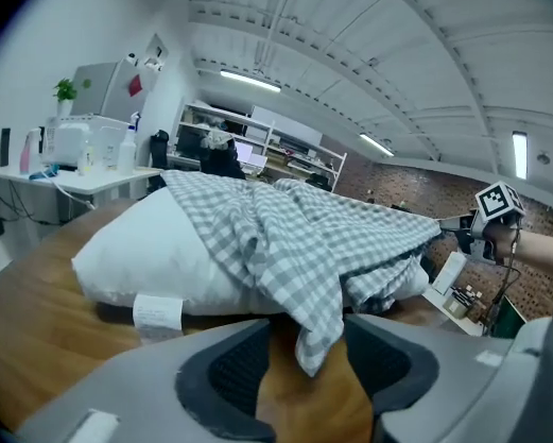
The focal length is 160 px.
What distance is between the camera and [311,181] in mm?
2758

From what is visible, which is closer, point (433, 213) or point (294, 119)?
point (433, 213)

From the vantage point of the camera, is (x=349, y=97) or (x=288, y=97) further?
(x=288, y=97)

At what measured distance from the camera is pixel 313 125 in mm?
3763

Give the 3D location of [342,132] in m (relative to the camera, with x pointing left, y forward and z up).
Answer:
(-1.717, 3.840, 2.478)

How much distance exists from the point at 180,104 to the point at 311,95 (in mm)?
2681

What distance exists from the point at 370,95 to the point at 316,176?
167.9cm

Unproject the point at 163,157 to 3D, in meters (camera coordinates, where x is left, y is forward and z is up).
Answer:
(1.721, 2.160, 0.979)

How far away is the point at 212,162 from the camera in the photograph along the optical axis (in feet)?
6.154

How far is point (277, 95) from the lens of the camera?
10.734 ft

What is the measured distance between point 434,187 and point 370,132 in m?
2.131

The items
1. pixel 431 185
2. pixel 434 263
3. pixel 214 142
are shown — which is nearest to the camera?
pixel 214 142

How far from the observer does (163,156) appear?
215.1cm

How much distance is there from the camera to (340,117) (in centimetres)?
335.2

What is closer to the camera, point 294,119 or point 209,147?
point 209,147

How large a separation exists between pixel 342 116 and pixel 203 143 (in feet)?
11.090

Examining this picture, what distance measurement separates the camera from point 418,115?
185.6cm

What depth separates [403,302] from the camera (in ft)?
1.064

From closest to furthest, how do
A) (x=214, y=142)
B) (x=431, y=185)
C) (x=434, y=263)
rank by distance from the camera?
(x=214, y=142) < (x=434, y=263) < (x=431, y=185)

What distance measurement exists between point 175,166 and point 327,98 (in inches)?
131.49

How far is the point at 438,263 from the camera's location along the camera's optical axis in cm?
223.5

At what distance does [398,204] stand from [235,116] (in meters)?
4.418

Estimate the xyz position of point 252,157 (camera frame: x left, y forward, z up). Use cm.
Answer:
(47.1, 292.6, 119.4)
